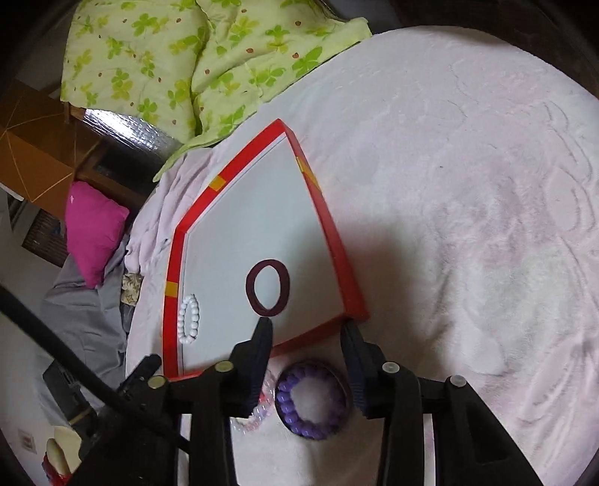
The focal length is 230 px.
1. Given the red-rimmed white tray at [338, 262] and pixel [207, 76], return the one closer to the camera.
the red-rimmed white tray at [338, 262]
